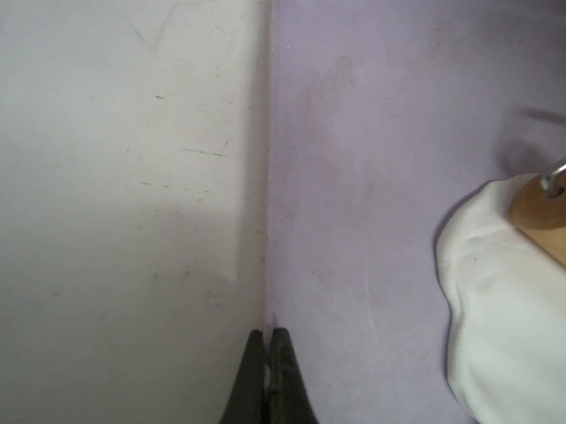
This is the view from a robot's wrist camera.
* **alignment offset from the gripper axis to the wooden roller near 532,211:** 12.2 cm to the right; 3.4 cm up.
* **estimated depth of the wooden roller near 532,211:** 11.1 cm.
